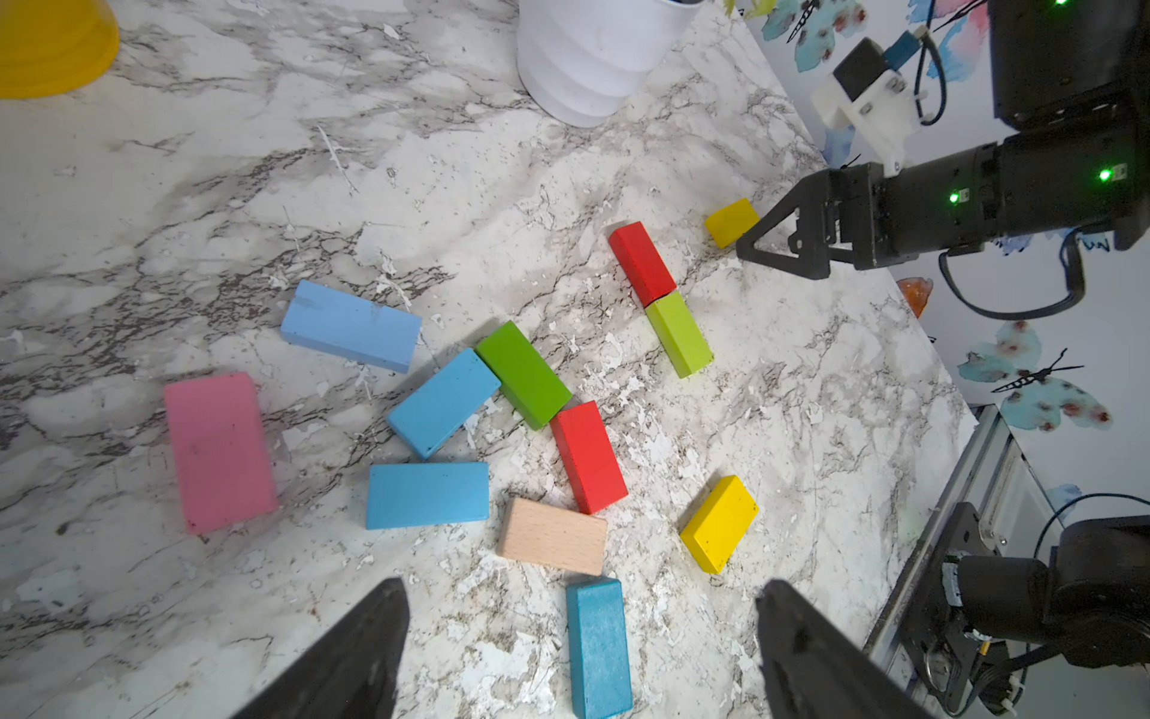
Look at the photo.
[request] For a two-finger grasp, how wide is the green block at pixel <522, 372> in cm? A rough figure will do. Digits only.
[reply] 3
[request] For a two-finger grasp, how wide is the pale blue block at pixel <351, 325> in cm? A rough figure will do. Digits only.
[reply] 3
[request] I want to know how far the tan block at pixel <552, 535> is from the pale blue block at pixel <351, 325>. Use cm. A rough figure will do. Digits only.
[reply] 15
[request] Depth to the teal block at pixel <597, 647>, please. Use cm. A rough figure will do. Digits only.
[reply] 22
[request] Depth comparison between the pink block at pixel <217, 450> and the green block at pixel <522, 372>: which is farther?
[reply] green block
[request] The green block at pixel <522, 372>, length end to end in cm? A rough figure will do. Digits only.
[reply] 6
